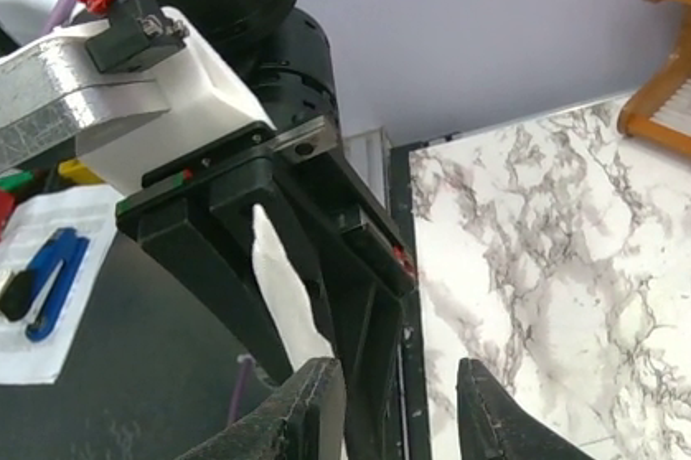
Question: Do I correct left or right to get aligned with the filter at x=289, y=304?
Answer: left

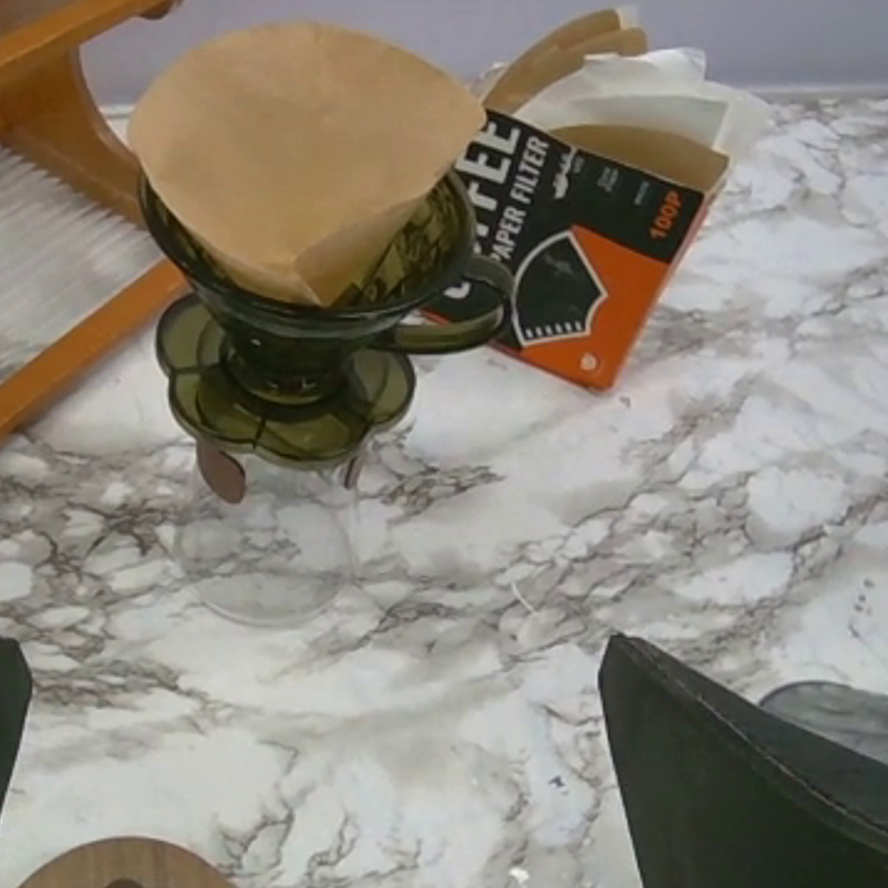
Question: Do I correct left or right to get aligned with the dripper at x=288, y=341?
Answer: left

